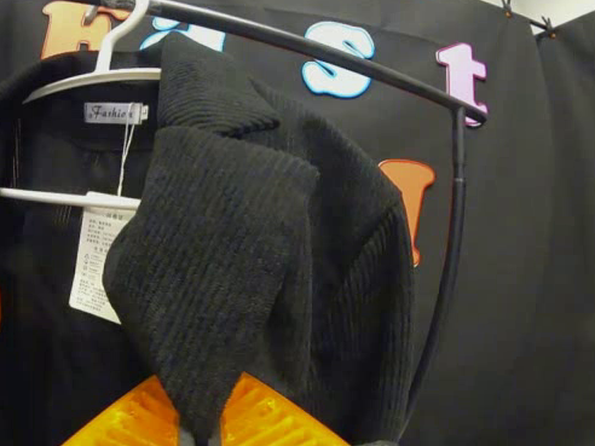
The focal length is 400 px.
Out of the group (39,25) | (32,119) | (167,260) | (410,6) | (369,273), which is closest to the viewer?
(167,260)

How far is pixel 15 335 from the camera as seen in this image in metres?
0.24

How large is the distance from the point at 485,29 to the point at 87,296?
1424 mm

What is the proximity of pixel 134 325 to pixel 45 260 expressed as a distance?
19.5cm

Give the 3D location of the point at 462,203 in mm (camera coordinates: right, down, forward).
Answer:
(211, -21, 460)

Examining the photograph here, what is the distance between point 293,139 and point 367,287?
96 millimetres

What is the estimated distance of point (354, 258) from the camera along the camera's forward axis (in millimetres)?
199

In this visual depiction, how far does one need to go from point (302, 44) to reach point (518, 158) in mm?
1039

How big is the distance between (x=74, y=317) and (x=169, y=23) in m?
0.97

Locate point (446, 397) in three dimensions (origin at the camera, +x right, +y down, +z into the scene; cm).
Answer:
(52.4, 63.8, 108.2)

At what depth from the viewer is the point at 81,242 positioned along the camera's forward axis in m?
0.25

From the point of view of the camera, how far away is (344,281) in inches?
7.94

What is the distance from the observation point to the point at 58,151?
245 millimetres

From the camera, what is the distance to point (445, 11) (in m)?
1.06

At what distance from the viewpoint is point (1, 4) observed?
0.76 meters

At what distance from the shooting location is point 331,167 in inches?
8.04

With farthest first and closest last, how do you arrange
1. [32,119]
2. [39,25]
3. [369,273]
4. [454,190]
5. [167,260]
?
[39,25] → [454,190] → [32,119] → [369,273] → [167,260]

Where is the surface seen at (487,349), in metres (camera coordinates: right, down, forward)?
(0.646, 0.471, 1.094)

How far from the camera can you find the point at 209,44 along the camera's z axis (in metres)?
0.92

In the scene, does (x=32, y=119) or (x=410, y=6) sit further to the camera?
(x=410, y=6)

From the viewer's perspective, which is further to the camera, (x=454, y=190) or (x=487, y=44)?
(x=487, y=44)

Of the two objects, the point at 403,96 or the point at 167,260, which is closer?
the point at 167,260

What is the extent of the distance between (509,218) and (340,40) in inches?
30.74
